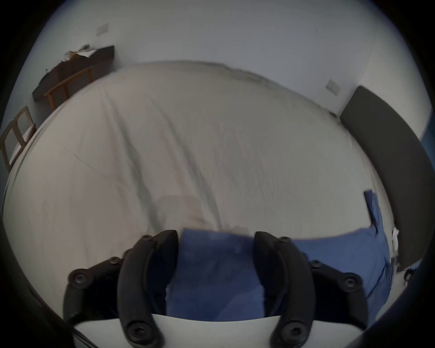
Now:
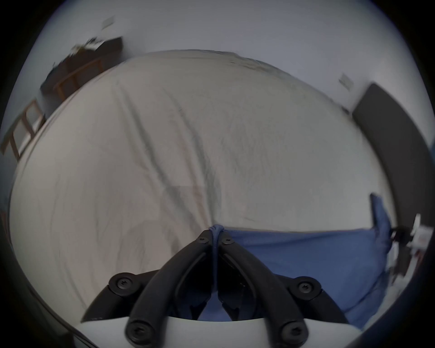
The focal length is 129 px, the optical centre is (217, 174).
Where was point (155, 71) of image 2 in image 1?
[144, 82]
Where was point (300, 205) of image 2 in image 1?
[317, 220]
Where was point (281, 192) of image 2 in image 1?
[300, 211]
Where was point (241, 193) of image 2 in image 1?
[264, 220]
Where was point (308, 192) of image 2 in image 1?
[322, 206]
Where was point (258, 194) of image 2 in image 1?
[280, 217]
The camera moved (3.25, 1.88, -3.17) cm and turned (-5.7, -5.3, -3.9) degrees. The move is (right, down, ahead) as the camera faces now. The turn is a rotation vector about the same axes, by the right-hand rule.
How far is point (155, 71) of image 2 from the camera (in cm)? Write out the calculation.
Match in image 1: (144, 82)
Lens distortion: too large to triangulate
Estimated depth ≈ 37.4 cm
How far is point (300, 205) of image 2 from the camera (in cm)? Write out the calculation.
Match in image 1: (317, 220)
Lens distortion: too large to triangulate
Estimated depth ≈ 18.0 cm
